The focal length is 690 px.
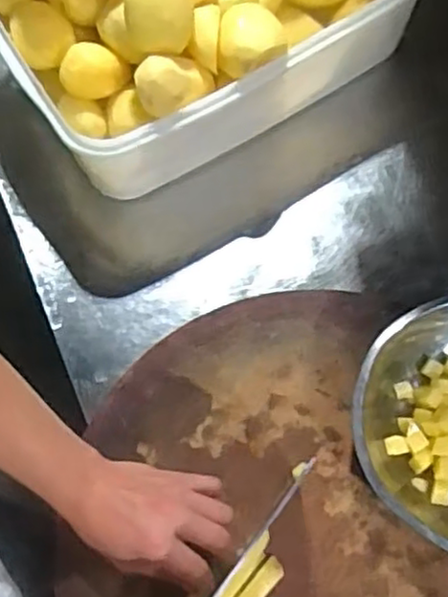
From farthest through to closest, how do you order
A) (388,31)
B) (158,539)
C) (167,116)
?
(388,31) → (167,116) → (158,539)

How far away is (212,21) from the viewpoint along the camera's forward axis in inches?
26.02

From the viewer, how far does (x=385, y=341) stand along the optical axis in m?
0.582

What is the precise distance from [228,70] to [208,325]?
0.241m

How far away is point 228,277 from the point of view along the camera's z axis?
730 millimetres

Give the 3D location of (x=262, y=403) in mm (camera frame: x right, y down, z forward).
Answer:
(34, 94, 607)

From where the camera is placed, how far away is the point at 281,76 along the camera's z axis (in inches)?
27.13

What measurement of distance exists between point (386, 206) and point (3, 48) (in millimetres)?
418

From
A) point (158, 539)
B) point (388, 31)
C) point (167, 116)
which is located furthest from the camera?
point (388, 31)

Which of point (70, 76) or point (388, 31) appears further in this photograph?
point (388, 31)

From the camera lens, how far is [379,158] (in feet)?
2.501

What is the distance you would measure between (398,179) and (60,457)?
468mm

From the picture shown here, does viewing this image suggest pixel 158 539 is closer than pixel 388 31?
Yes

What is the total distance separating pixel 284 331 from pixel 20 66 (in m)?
0.358

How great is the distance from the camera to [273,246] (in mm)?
734

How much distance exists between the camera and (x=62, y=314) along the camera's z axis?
0.723 m

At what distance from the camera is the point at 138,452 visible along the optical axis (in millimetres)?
590

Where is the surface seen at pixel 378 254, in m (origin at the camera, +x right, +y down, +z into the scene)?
(0.165, -0.045, 0.741)

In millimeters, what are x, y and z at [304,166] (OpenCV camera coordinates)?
(93, -148, 808)

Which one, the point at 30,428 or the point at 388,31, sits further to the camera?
the point at 388,31

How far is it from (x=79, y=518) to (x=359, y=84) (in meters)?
0.571

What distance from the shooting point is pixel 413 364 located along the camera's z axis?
1.966 ft

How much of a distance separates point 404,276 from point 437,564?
0.976 ft
